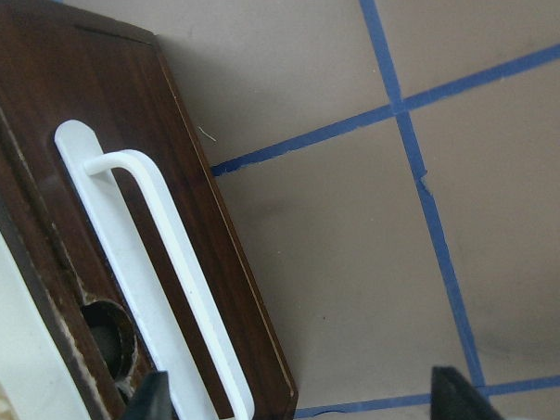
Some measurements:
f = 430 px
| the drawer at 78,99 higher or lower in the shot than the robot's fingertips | higher |
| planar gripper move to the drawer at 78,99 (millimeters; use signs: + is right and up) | [-111, 116] |
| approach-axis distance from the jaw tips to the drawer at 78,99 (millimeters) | 77 |
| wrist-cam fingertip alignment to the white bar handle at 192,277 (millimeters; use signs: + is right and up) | [-47, 27] |
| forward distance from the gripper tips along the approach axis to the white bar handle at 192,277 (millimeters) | 49 |
